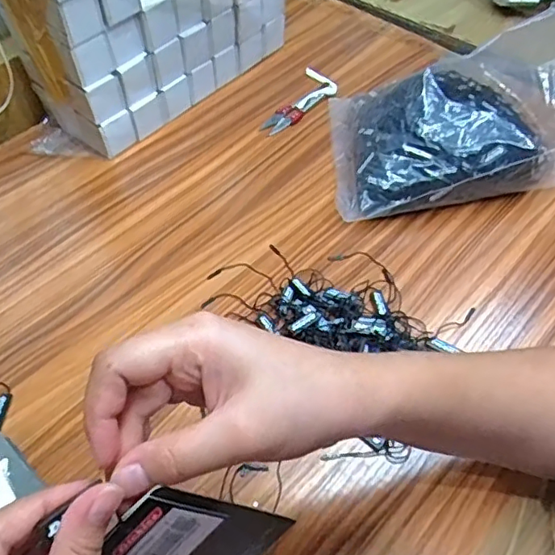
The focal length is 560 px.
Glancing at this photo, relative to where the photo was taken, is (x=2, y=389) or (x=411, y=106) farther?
(x=411, y=106)

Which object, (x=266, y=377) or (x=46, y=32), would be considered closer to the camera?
(x=266, y=377)

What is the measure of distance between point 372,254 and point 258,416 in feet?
0.995

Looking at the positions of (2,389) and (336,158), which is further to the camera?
(336,158)

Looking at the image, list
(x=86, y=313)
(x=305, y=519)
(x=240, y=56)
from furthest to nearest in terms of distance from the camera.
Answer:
(x=240, y=56), (x=86, y=313), (x=305, y=519)

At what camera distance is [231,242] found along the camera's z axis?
51.2cm

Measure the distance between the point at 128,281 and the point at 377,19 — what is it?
0.482m

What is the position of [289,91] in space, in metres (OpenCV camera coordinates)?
(0.013, -0.217, 0.643)

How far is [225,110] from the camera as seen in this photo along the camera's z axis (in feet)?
2.033

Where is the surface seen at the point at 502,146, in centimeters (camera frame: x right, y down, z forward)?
(19.6, -11.5, 49.3)

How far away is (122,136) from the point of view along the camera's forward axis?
22.44 inches

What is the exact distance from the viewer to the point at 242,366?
22.8cm

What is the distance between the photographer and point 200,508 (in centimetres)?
24.4

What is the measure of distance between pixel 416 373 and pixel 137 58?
0.421 meters

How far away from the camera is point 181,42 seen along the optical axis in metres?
0.560

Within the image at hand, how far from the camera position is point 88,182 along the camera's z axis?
55.9cm

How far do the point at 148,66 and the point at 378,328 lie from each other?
0.342 m

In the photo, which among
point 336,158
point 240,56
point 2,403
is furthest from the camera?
point 240,56

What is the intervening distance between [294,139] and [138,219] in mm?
187

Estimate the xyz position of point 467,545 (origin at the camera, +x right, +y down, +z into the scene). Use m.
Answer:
(0.118, 0.167, 0.371)

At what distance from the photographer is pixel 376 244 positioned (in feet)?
1.667

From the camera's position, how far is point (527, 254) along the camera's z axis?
1.653 feet

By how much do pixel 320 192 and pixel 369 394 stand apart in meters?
0.330
